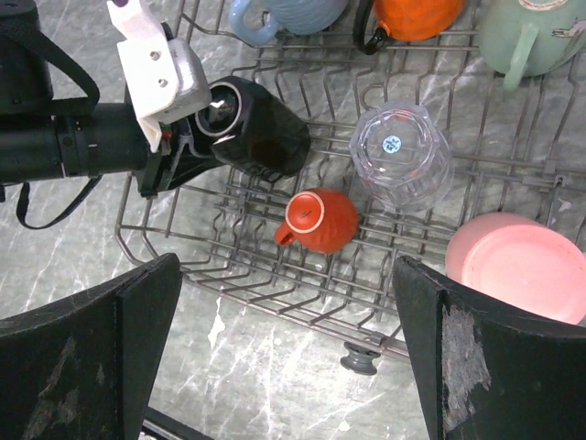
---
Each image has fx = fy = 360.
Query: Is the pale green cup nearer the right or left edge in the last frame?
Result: Right.
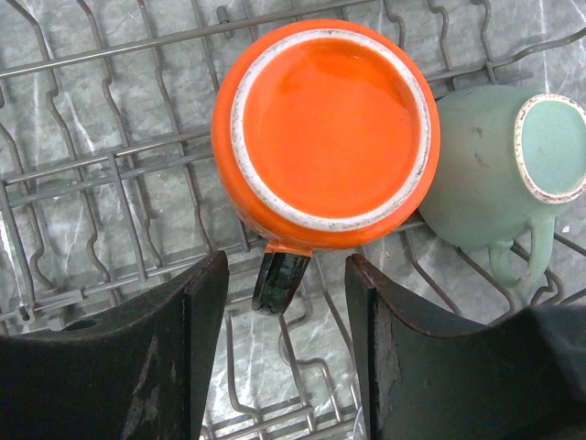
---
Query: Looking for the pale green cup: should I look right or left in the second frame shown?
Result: Right.
